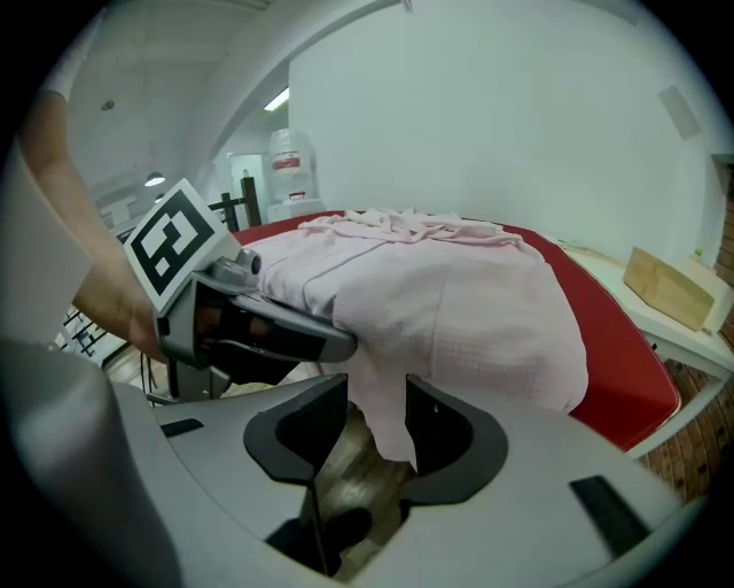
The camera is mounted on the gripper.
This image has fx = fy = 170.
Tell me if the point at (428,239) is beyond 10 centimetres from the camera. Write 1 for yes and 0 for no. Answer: 1
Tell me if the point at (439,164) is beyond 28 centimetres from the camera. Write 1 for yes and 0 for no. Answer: 1
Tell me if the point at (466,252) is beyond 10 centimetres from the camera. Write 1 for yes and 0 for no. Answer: 1
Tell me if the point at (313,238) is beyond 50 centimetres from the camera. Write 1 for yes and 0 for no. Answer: 0
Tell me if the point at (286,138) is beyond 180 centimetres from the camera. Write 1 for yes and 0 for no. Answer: 0
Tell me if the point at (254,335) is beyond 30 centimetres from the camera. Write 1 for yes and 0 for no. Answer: 0
